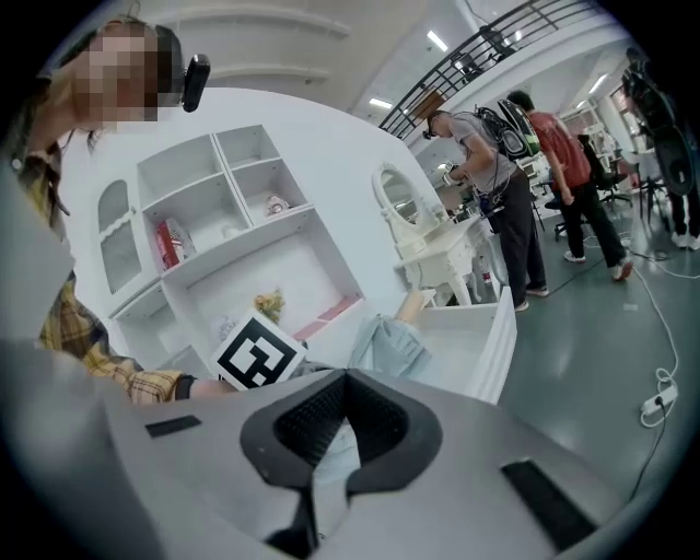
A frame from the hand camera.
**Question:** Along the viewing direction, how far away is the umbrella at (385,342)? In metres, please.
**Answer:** 0.182 m.

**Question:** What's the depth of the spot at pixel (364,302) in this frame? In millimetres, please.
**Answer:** 749 mm.

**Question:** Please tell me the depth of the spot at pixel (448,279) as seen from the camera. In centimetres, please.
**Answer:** 92.6 cm.

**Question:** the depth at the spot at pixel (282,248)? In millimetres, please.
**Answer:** 841 mm.

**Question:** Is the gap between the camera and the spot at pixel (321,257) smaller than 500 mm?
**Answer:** Nope.

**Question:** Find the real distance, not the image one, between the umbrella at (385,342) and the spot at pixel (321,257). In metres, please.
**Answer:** 0.770 m.

